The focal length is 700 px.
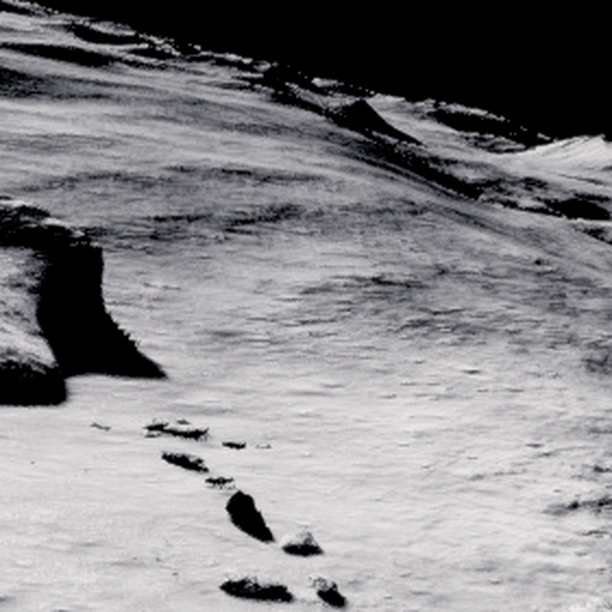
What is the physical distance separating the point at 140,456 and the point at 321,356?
19730 millimetres

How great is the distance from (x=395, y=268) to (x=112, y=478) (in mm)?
45750

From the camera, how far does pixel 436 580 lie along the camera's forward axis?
13778 millimetres

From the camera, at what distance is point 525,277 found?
65.1 meters

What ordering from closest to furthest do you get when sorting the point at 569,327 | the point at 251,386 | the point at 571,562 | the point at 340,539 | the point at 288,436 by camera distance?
the point at 340,539
the point at 571,562
the point at 288,436
the point at 251,386
the point at 569,327

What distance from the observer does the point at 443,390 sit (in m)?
33.8

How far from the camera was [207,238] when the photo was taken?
60514 millimetres

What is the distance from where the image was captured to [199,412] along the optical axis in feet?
85.0

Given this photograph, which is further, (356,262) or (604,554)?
(356,262)

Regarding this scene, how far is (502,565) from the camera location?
15.4 metres

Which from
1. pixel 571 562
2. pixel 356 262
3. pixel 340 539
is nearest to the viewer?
pixel 340 539

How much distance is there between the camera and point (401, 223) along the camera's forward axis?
7809 centimetres

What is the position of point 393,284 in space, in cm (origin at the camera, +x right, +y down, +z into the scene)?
(730, -172, 5587)

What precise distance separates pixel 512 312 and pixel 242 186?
38942 millimetres

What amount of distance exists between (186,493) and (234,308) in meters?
29.6

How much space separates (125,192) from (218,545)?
60.4 meters

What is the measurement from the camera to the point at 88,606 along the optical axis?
10112mm

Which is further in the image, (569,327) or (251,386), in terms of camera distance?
(569,327)

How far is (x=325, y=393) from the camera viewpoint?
31.1m

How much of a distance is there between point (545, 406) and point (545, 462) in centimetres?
868

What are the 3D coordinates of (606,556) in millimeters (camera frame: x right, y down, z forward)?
(7878, 6546, 17471)

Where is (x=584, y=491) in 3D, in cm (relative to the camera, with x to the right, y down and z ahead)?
(974, 645, 2331)

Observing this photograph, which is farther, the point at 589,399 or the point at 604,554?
the point at 589,399
